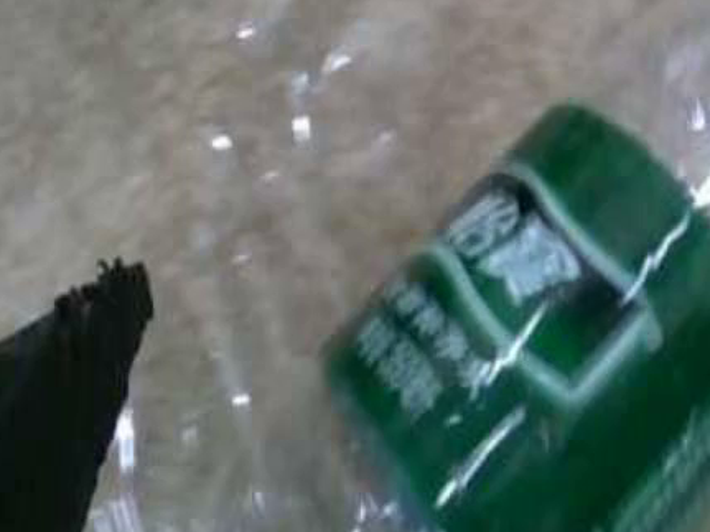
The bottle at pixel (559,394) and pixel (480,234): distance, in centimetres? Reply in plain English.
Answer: Straight line: 2.4 centimetres.
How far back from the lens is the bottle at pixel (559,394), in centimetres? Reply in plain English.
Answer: 10.9 centimetres.
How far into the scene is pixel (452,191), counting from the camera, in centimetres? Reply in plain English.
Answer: Approximately 19.2 centimetres.
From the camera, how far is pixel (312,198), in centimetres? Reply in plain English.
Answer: The depth is 20.1 centimetres.
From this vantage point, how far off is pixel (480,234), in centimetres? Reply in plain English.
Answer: It's about 12.3 centimetres away.
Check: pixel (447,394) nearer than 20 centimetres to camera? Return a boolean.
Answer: true
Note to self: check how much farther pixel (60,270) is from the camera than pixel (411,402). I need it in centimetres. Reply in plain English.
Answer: 9.9 centimetres, approximately.
